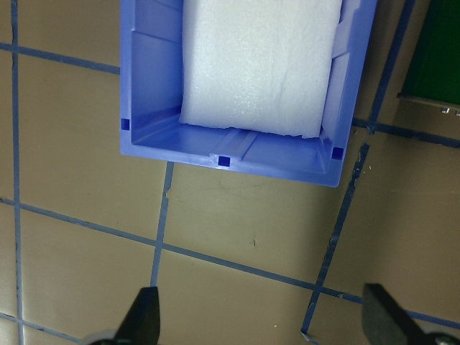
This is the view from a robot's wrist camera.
In the gripper frame, the vertical correction needed to align with the foam is 16 cm up.
The axial distance from the jaws to the foam is 23 cm.
